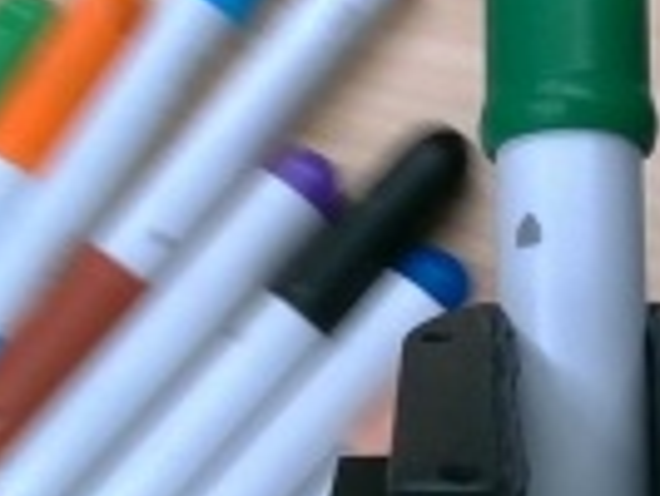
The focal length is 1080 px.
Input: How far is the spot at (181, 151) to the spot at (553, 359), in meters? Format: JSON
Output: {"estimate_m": 0.140}
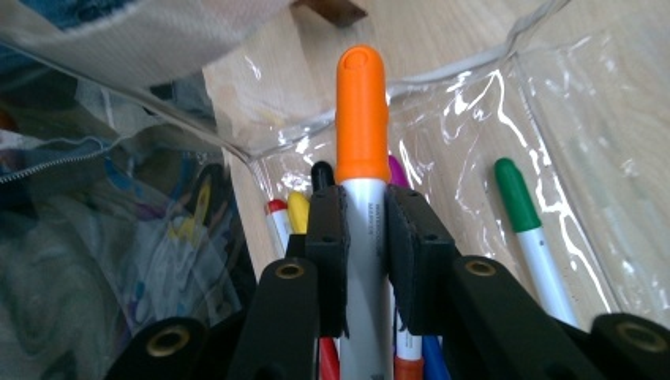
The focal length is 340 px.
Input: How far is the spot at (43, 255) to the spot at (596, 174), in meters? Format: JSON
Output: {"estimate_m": 0.387}
